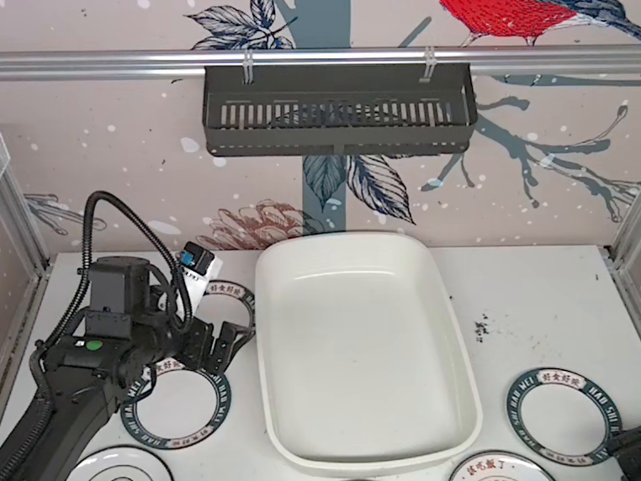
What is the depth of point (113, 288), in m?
0.64
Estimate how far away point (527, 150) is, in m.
1.11
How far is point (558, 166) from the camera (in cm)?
113.2
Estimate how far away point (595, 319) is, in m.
1.14
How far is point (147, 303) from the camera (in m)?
0.69
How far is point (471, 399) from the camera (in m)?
0.92
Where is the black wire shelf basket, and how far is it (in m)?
(251, 110), 0.956 m
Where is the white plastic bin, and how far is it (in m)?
(365, 363), 1.059 m
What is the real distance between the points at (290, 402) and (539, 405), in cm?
41.1
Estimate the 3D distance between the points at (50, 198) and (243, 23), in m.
0.52
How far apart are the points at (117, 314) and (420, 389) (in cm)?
56.1
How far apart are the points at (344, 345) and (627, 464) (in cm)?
46.4
